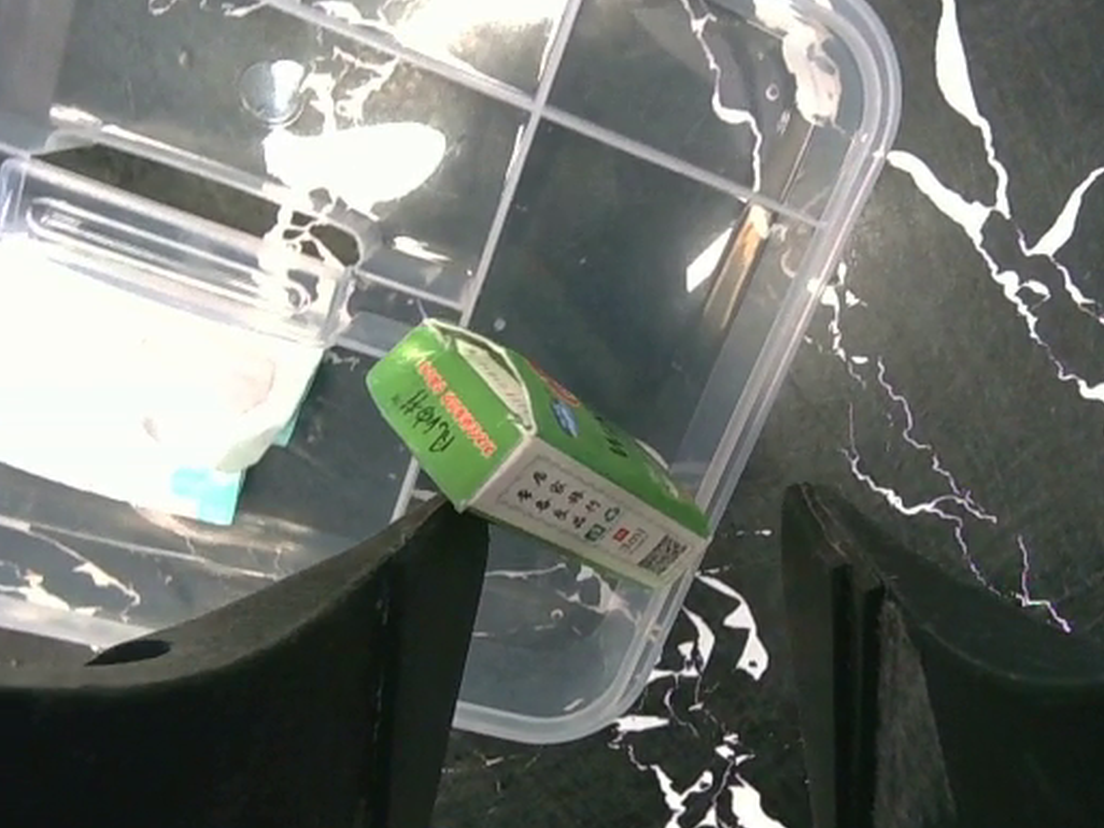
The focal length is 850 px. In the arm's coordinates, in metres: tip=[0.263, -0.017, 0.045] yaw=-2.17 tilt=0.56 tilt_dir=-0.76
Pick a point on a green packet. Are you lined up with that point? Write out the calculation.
Green packet: at (513, 448)
Going straight down, the gripper lands at: (633, 498)
Error right in the picture ≈ -0.019 m
Error up in the picture ≈ 0.021 m
Picture right, in the arm's axes = (cos(yaw), sin(yaw)) = (cos(-2.17), sin(-2.17)) = (-0.564, -0.826)
Picture up, in the arm's axes = (-sin(yaw), cos(yaw)) = (0.826, -0.564)
Move = error right * picture right + error up * picture up = -0.019 * (-0.564, -0.826) + 0.021 * (0.826, -0.564) = (0.028, 0.004) m
New position = tip + move = (0.263, -0.017) + (0.028, 0.004) = (0.291, -0.013) m
Length of the move = sqrt(0.028^2 + 0.004^2) = 0.028 m
Lined up (within 0.02 m)? 0.028 >= 0.02, so no
